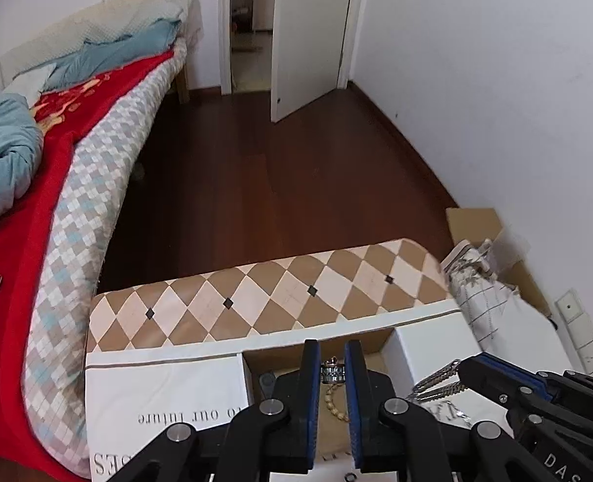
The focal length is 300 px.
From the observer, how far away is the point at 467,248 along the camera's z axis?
2.578 feet

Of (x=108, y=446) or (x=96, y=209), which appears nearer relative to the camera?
(x=108, y=446)

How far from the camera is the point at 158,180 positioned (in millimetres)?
1313

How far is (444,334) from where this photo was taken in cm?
38.3

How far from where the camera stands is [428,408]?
12.24 inches

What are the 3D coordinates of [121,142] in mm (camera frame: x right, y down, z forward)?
(-507, -290, 727)

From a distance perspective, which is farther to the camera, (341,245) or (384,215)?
(384,215)

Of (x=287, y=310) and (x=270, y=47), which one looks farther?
(x=270, y=47)

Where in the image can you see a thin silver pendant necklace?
(333,371)

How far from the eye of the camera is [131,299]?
407 millimetres

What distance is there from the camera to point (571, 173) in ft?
1.87

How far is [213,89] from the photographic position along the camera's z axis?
1970 mm

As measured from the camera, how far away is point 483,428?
5.3 cm

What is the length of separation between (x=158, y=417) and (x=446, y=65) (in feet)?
4.84

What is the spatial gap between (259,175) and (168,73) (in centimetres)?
69.1

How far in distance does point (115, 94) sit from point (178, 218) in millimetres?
570

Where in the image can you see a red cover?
[49, 172]

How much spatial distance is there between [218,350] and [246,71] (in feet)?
8.62

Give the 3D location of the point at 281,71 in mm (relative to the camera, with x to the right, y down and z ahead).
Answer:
(-106, -925, 1461)
